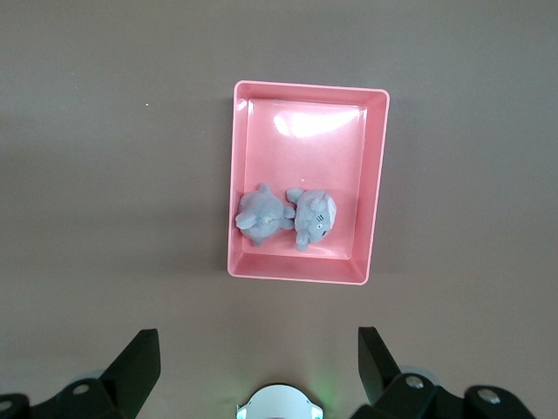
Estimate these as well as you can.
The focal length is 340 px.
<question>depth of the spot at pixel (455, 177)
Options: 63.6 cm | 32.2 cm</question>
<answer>63.6 cm</answer>
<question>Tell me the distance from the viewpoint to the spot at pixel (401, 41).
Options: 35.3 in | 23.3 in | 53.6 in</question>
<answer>23.3 in</answer>
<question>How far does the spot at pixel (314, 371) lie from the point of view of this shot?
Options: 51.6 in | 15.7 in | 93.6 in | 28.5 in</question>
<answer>28.5 in</answer>
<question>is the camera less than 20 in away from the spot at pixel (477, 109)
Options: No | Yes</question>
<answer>No</answer>
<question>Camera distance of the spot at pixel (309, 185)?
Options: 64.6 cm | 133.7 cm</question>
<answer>64.6 cm</answer>
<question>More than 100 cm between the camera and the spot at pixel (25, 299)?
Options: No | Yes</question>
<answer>No</answer>
